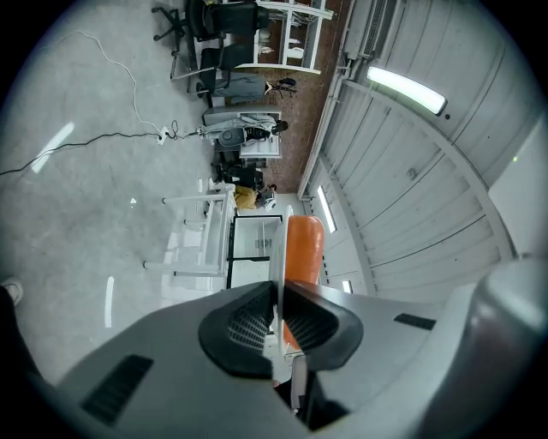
What is the distance between pixel 204,246 and pixel 199,213, measured point to point?
A. 0.92 m B. 1.29 m
B. 1.29 m
I'd like to know the distance between pixel 159,231 and pixel 377,221.
A. 3.01 m B. 1.62 m
A. 3.01 m
What's the distance from my viewpoint to pixel 350,227?
A. 2.31 m B. 1.52 m
A. 2.31 m
Is pixel 159,231 nearer to the point the photo was taken from than pixel 377,221?
A. No B. Yes
B. Yes
I'd like the distance from the camera to pixel 204,246.
A. 2.91 m B. 0.66 m C. 1.77 m D. 1.08 m
D. 1.08 m
Give me the range from the camera to pixel 199,213.
A. 3.43 m B. 5.57 m C. 1.30 m D. 2.11 m
D. 2.11 m
